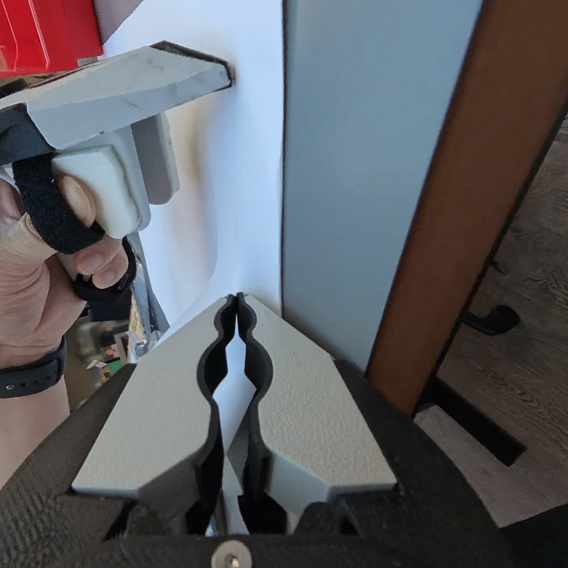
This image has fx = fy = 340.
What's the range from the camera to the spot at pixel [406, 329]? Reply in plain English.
The camera is separated from the spot at pixel [406, 329] by 93 millimetres.
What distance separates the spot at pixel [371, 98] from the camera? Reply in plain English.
The spot at pixel [371, 98] sits 76 millimetres from the camera.
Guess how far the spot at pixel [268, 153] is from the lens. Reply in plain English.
The spot at pixel [268, 153] is at a depth of 113 millimetres.
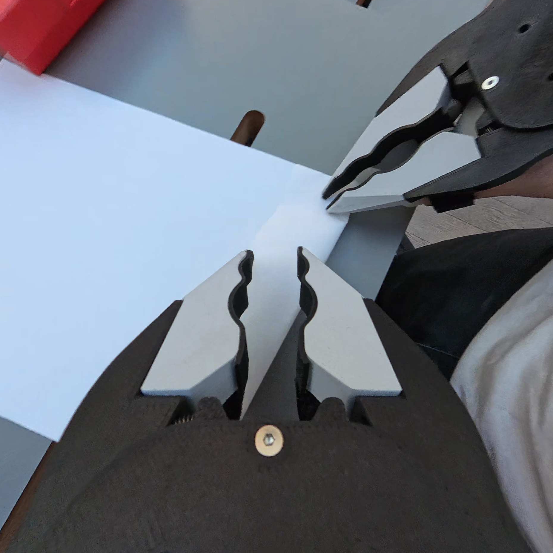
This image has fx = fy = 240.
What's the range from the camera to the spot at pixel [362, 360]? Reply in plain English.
The camera is separated from the spot at pixel [362, 360] by 71 millimetres.
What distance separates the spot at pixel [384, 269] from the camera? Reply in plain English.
The spot at pixel [384, 269] sits 203 millimetres from the camera.
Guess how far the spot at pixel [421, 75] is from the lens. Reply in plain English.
The spot at pixel [421, 75] is at a depth of 148 millimetres.
